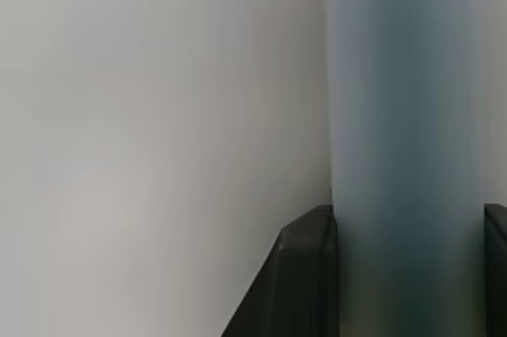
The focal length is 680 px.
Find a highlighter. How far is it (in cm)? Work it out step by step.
Location: (401, 161)
Edge pixels: (333, 205), (482, 200)
Size in pixels = √((482 − 333)² + (205 − 200)²) = 149 px
Actual size ≈ 2.5 cm
Distance from the camera = focal length × actual size / size in pixels = 680 × 2.5 / 149 = 11.4 cm
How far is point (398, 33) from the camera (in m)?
0.112
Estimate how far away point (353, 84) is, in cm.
11.3
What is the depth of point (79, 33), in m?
0.153
